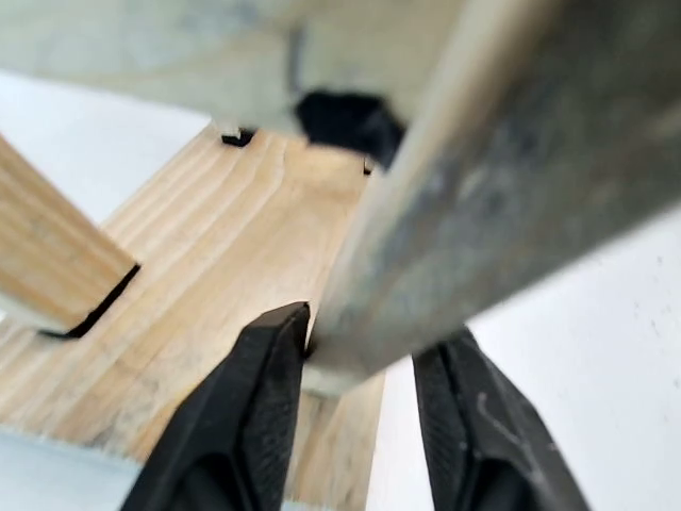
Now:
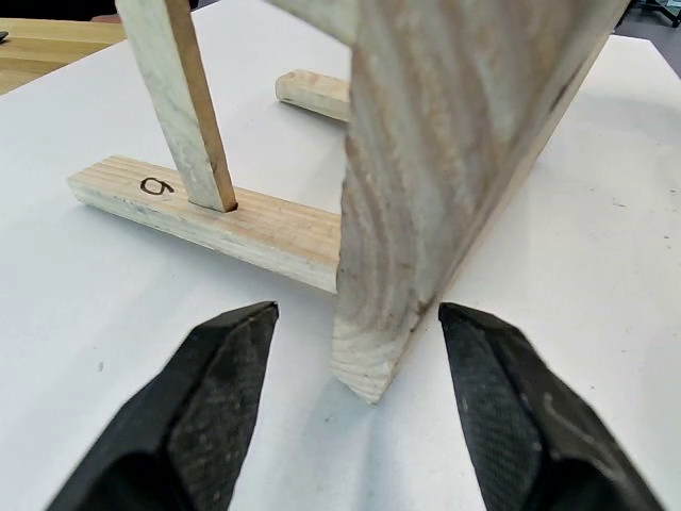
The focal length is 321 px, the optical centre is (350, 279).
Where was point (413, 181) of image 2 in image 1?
moved
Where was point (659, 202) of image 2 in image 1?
[639, 268]
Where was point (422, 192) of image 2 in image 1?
moved
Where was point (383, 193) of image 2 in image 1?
moved
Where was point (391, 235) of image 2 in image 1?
moved
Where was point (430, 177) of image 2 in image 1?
moved
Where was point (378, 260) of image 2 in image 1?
moved
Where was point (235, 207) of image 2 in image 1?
moved
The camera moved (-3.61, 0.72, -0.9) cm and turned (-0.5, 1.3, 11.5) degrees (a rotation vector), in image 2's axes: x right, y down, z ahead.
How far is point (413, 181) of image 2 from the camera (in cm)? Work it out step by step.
Match in image 1: it moved, so can't triangulate
Depth ≈ 7.0 cm
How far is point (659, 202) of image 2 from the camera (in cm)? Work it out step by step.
Match in image 1: (639, 268)
Lens distortion: small
Without the rotation = (639, 268) rotated by (0.5, -1.3, -11.5) degrees = (618, 210)
Disparity in x = 618 - 659 = -41 px
Pixels from centre = 618 - 350 = 268 px
Depth = (focal length · move right - pixels from centre · move ahead) / disparity = (321 · (-3.61) - 268 · (-0.9)) / (-41) = (-1158.81 - (-241.2)) / (-41) = -917.61 / (-41) = 22.4 cm
